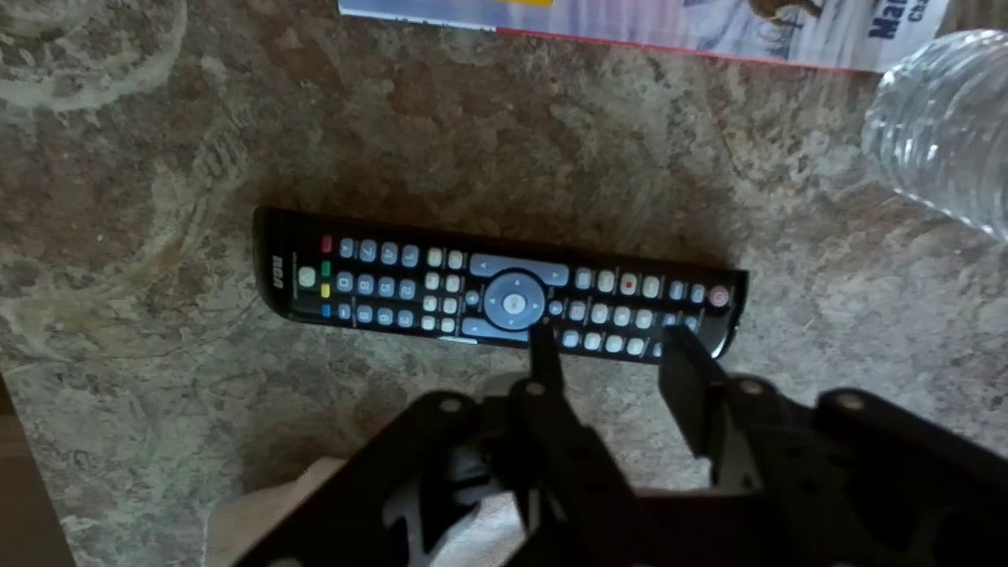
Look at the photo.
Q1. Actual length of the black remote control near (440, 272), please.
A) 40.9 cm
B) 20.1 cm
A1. B)

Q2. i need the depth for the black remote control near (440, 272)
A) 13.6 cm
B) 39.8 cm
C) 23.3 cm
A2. C)

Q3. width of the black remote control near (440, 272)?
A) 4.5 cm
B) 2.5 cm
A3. A)

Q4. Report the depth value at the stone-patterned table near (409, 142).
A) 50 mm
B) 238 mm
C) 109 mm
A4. B)

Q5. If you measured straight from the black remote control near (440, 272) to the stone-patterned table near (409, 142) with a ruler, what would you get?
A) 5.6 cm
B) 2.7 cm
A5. A)

